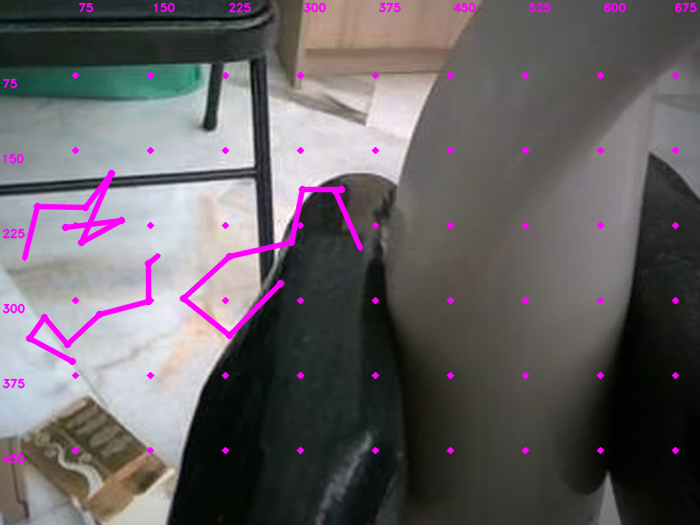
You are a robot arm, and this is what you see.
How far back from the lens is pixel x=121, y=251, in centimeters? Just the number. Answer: 103.7
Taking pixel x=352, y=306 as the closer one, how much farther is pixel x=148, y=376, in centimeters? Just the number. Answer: 84.7
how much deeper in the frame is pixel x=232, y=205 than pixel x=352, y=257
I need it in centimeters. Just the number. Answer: 106.3
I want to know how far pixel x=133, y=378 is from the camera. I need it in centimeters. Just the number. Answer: 90.7
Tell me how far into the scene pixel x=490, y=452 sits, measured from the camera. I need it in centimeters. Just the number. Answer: 6.8
